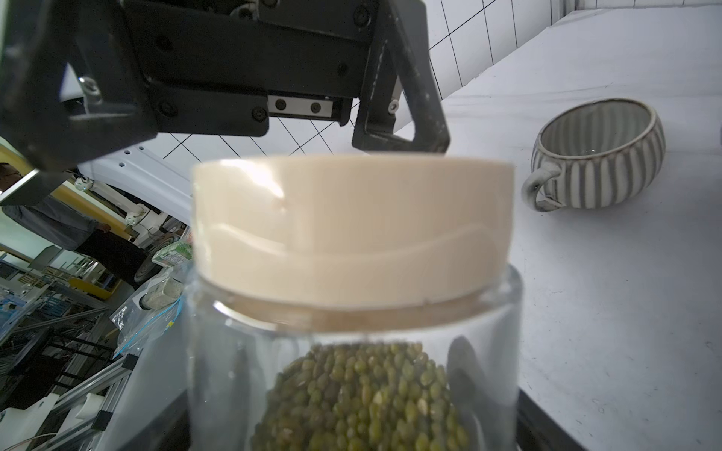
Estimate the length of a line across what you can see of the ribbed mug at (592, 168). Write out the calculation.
Real size: about 11.1 cm
Endpoints: (588, 103), (596, 208)
Apparent size = sqrt((596 - 588)^2 + (208 - 103)^2) = 105 px
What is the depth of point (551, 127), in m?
0.287
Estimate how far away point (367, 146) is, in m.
0.140
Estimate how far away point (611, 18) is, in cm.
47.0
